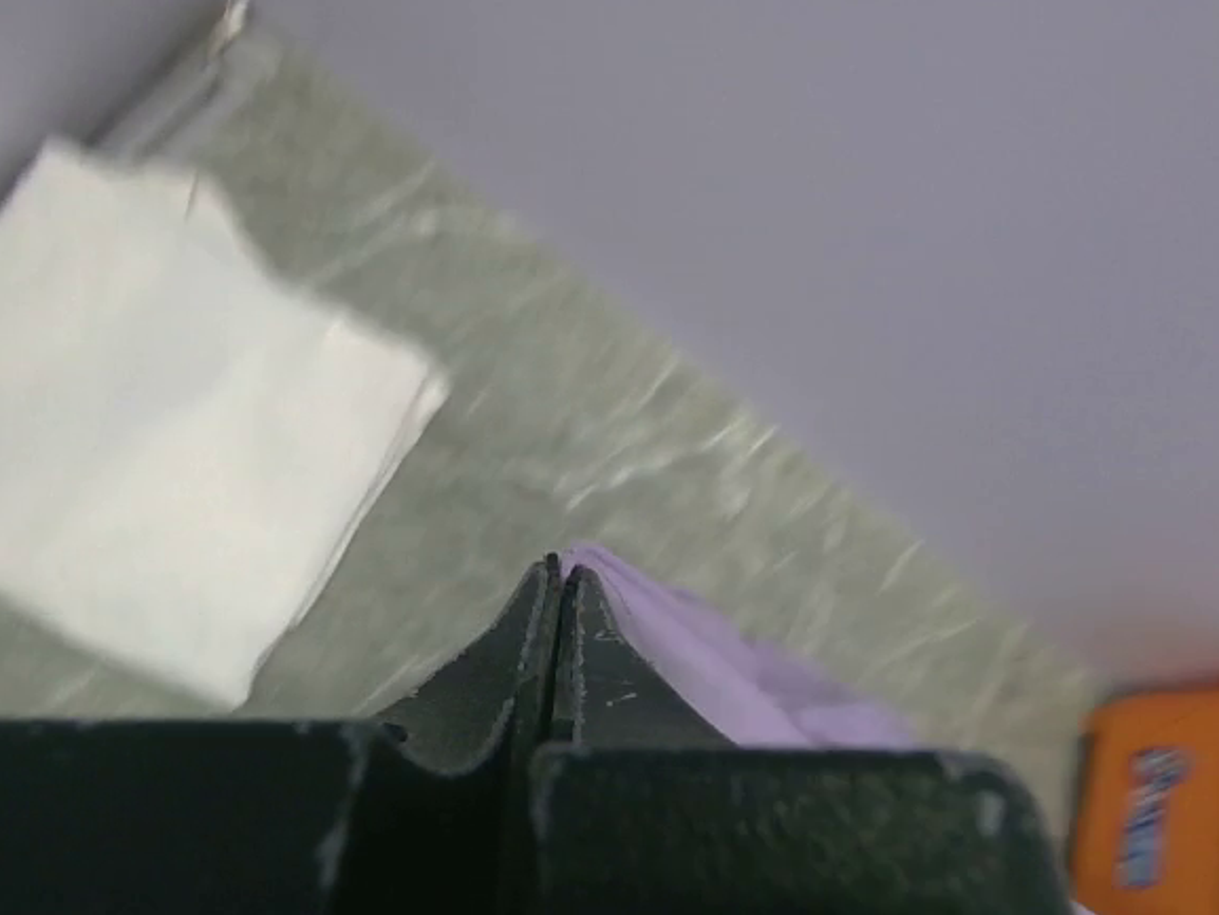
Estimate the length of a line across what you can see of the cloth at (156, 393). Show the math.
Real size ≈ 21.5 cm
Edges: (19, 605), (252, 247)
Apparent size = √((252 − 19)² + (605 − 247)²) = 427 px
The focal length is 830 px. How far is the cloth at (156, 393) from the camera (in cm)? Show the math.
Distance = focal length × real size ÷ apparent size = 830 × 21.5 ÷ 427 = 41.8 cm
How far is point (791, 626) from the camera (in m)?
0.604
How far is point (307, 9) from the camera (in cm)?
52.1
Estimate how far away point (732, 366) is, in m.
0.624
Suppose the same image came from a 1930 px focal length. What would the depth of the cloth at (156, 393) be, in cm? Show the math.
Distance = focal length × real size ÷ apparent size = 1930 × 21.5 ÷ 427 = 97.2 cm
